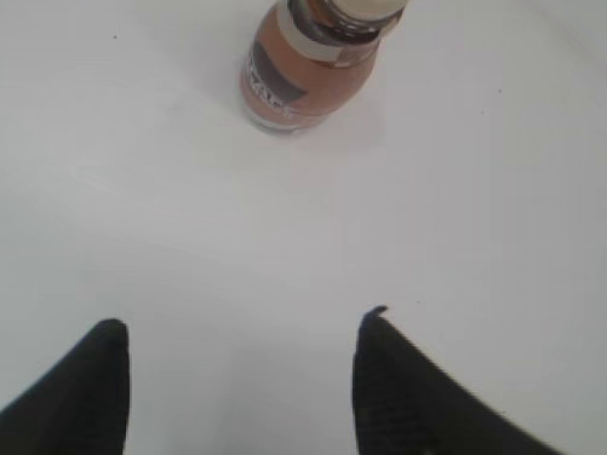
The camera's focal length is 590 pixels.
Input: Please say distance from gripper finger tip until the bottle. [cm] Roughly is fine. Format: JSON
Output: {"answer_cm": 16}
